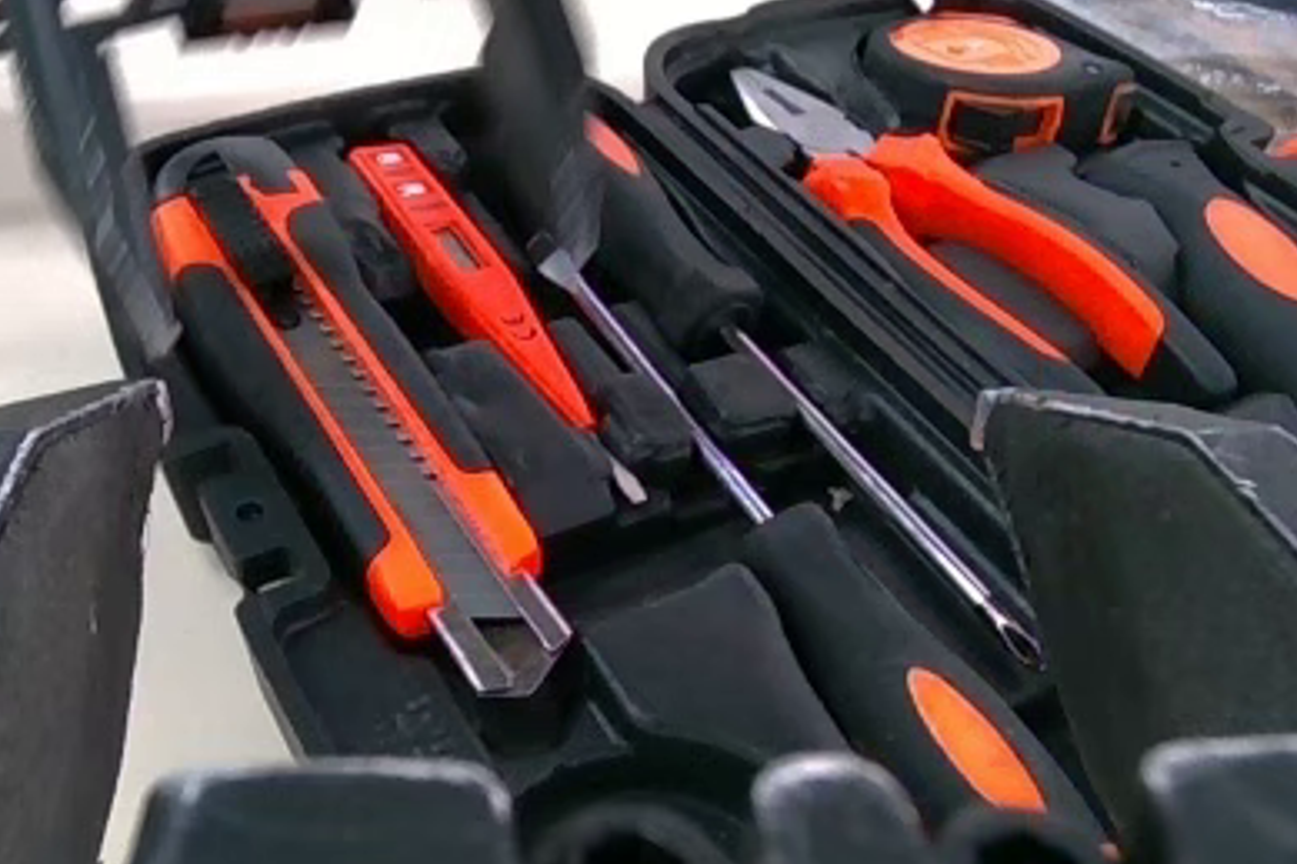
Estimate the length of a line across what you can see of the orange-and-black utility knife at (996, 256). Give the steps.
Physical size: about 14.3 cm
Endpoints: (732, 80), (1215, 402)
Size in the image = sqrt((1215 - 732)^2 + (402 - 80)^2) = 580 px
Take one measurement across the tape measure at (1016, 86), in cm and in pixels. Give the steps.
Physical size: about 6.6 cm
Endpoints: (881, 86), (1131, 86)
Size in the image = 1131 - 881 = 250 px
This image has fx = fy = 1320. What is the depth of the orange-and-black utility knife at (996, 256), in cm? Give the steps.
Depth = focal length * physical size / size in the image = 1320 * 14.3 / 580 = 32.5 cm
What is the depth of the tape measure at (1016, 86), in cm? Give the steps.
Depth = focal length * physical size / size in the image = 1320 * 6.6 / 250 = 34.8 cm
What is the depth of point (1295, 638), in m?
0.065
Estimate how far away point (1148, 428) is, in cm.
7.9
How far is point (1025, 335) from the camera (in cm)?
26.9
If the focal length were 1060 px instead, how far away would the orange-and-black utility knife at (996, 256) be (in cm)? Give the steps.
Depth = focal length * physical size / size in the image = 1060 * 14.3 / 580 = 26.1 cm
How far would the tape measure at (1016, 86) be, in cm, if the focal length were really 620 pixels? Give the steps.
Depth = focal length * physical size / size in the image = 620 * 6.6 / 250 = 16.4 cm
